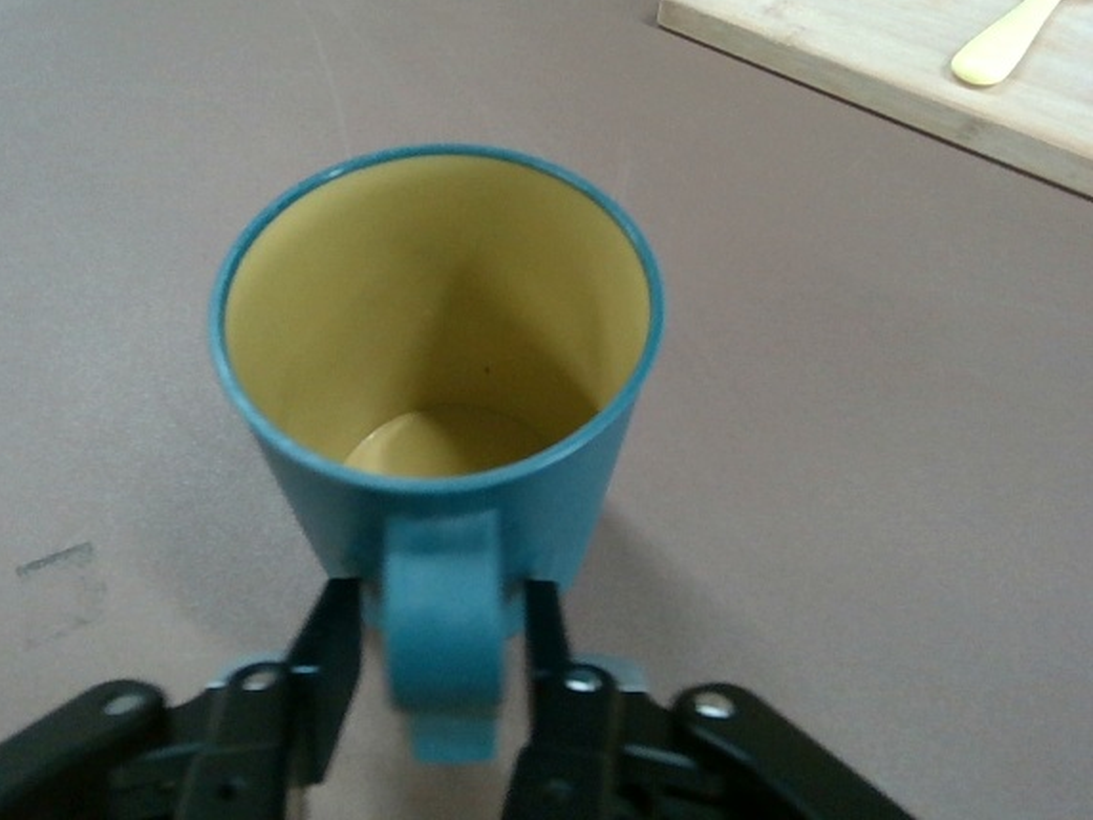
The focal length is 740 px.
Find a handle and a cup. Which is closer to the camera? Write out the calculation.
Handle: pixel (438, 610), depth ≈ 10.7 cm
Cup: pixel (442, 322), depth ≈ 18.9 cm
Comparison: 10.7 < 18.9
Closer: handle
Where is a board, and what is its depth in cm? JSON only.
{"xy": [864, 18], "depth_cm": 35.0}
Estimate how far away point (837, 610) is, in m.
0.195
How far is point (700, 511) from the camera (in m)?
0.212
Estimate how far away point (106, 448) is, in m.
0.223
